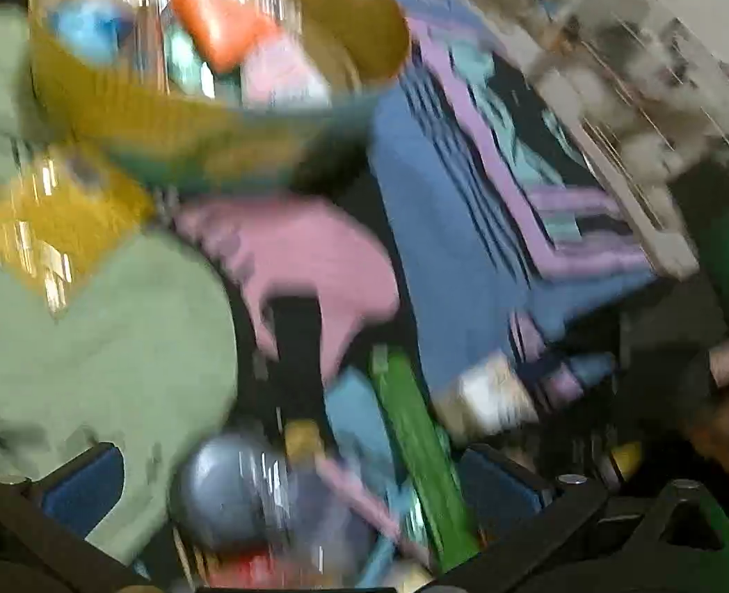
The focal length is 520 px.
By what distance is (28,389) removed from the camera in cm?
20.9

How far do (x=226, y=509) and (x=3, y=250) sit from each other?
182 mm

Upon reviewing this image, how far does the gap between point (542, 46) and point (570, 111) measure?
0.264m

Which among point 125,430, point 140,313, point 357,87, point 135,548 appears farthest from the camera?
point 357,87

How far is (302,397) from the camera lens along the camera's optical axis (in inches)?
10.82

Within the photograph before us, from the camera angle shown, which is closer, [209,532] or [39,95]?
[209,532]

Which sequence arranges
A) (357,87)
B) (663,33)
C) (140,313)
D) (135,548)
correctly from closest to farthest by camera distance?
(135,548) → (140,313) → (357,87) → (663,33)

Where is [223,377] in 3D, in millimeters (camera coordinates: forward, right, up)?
(261, -72, -42)

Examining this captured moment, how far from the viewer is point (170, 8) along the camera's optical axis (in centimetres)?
33.5

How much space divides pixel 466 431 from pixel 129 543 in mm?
199

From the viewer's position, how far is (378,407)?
0.952 ft

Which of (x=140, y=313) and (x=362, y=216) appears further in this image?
(x=362, y=216)

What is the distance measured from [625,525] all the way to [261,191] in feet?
0.973

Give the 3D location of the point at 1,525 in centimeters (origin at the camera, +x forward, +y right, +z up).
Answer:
(6.4, -5.9, -3.8)

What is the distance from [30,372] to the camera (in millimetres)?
213

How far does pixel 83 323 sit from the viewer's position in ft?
0.785

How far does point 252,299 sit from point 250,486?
0.106 m

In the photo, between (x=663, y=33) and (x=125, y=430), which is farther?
(x=663, y=33)

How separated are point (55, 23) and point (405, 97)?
30.3 centimetres

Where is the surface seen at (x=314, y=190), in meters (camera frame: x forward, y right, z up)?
(0.351, -0.033, 0.073)

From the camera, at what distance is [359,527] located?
0.250m

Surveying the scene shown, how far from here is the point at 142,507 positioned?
0.689 ft

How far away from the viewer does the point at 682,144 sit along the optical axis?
1.304 metres
